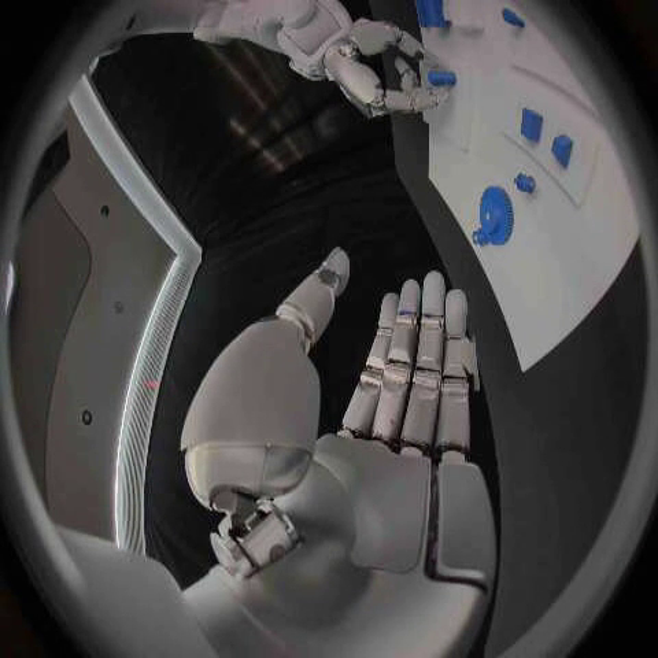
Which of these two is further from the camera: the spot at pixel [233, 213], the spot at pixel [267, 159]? spot at pixel [233, 213]
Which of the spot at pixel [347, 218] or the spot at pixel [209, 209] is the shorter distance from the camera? spot at pixel [347, 218]
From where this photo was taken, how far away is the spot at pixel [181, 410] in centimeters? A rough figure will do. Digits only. 98
